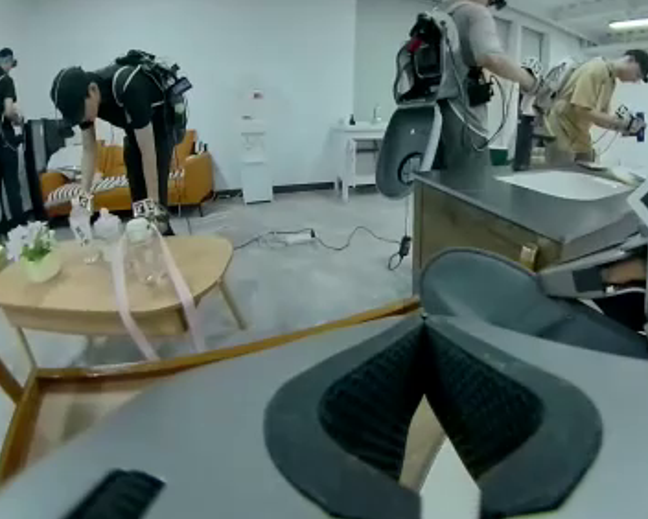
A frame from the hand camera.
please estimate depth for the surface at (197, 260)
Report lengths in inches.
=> 38.0 inches
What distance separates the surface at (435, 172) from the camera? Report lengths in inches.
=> 26.4 inches
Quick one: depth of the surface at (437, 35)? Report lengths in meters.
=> 0.794 meters
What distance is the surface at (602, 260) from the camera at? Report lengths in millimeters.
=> 138 millimeters
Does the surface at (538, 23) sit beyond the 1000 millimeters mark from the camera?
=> yes
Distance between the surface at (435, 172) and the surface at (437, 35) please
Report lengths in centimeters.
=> 66.2 centimeters
